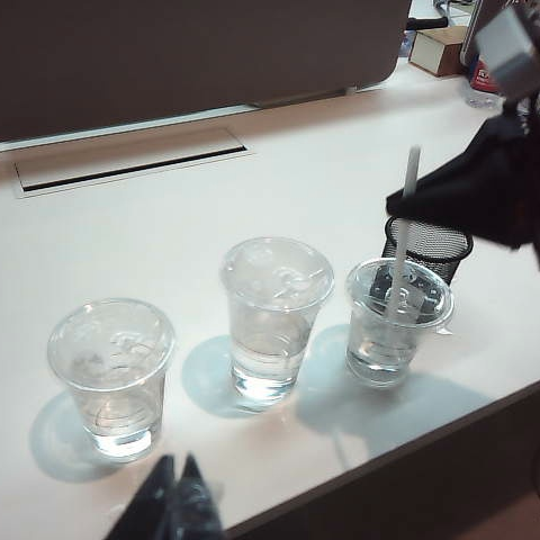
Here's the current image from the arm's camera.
<question>hmm, the straw... left of my hand or right?</question>
<answer>Right, as far as I can tell.</answer>
<question>Distance from the jaw tips to the cup at (109, 349) along the approach axis?</question>
<answer>About 245 mm.</answer>
<question>What's the forward offset of the straw from the fingertips along the tool axis?</question>
<answer>292 mm.</answer>
<question>What's the sideways correction so the jaws line up with the cup at (109, 349)?</question>
<answer>Maybe 83 mm left.</answer>
